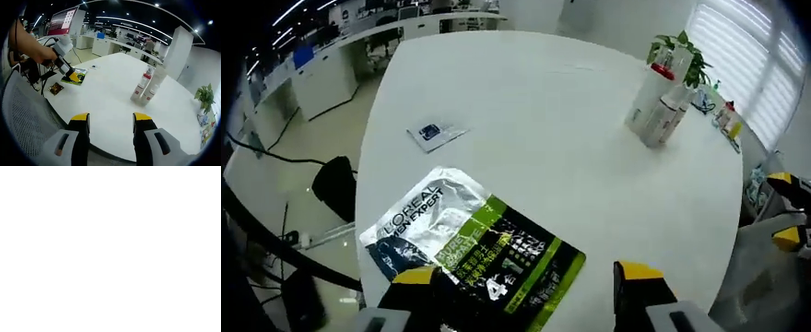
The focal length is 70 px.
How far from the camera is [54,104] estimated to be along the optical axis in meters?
0.203

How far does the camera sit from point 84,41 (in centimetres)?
304.4

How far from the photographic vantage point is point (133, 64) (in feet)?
2.468

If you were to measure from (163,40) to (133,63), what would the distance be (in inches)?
224.24

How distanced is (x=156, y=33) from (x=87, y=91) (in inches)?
242.43

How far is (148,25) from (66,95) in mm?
5448

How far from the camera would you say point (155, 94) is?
40.8 centimetres

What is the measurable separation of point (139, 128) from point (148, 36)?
243.30 inches

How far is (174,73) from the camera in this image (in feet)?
6.413

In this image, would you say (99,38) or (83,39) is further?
(83,39)

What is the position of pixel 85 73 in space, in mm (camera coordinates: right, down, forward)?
(-144, -55, 407)

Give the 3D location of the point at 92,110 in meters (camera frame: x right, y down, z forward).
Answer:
(-0.063, 0.097, 0.237)

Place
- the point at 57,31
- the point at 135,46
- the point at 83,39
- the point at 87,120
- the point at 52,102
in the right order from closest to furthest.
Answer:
the point at 87,120 → the point at 52,102 → the point at 57,31 → the point at 83,39 → the point at 135,46

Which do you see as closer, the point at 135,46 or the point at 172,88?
the point at 172,88

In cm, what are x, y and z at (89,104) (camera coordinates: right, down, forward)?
(-7.8, 7.9, 25.6)

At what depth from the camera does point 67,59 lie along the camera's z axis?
1.799 meters

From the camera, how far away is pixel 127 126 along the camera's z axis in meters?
0.215

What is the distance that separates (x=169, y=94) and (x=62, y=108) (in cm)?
69.1

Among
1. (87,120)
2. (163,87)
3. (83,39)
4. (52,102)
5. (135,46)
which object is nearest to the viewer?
(87,120)

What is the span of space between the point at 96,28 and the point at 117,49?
11.256 feet

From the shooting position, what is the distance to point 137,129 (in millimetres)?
68

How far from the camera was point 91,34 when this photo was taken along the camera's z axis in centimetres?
284.4

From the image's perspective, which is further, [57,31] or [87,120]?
[57,31]
